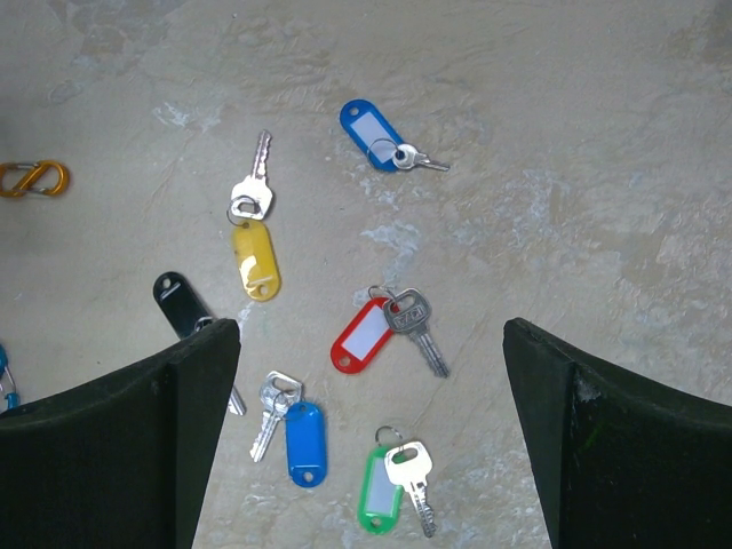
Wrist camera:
The camera sees the yellow-tag key at pixel [255, 255] at a depth of 0.263 m.
The black-tag key at pixel [180, 302] has a depth from the camera of 0.266 m.
In this image, the depth of the red-tag key at pixel [365, 336] is roughly 0.252 m.
The z-distance from the camera to the blue-tag key at pixel [368, 132] is 0.257 m.
From where the picture was taken, the green-tag key at pixel [379, 488] is about 0.247 m away.
The camera is separated from the point at [371, 406] by 0.253 m.
